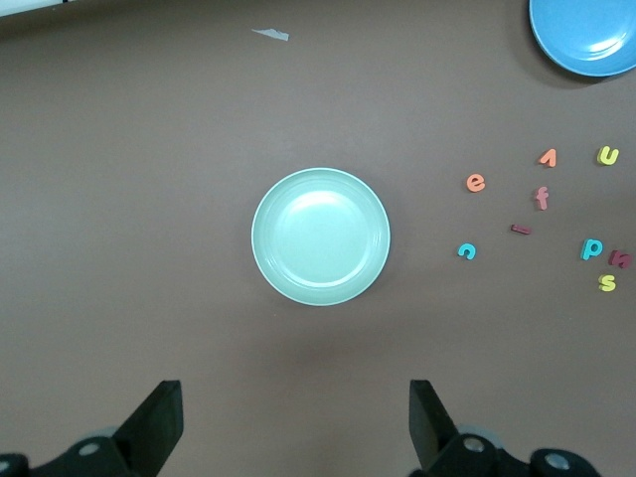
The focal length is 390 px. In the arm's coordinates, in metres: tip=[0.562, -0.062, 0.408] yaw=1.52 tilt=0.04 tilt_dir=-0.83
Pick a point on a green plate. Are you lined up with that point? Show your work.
Green plate: at (321, 234)
Spot straight below the gripper: (322, 252)
Offset right in the picture ≈ -0.001 m
Offset up in the picture ≈ 0.028 m
Picture right, in the arm's axes = (cos(yaw), sin(yaw)) = (cos(1.52), sin(1.52)) = (0.051, 0.999)
Picture up, in the arm's axes = (-sin(yaw), cos(yaw)) = (-0.999, 0.051)
Move = offset right × picture right + offset up × picture up = -0.001 × (0.051, 0.999) + 0.028 × (-0.999, 0.051) = (-0.028, 0.000) m
New position = tip + move = (0.562, -0.062) + (-0.028, 0.000) = (0.534, -0.062) m
Length of the move = √((-0.028)² + 0.000²) = 0.028 m
Lined up (within 0.02 m)? 0.028 ≥ 0.02, so no
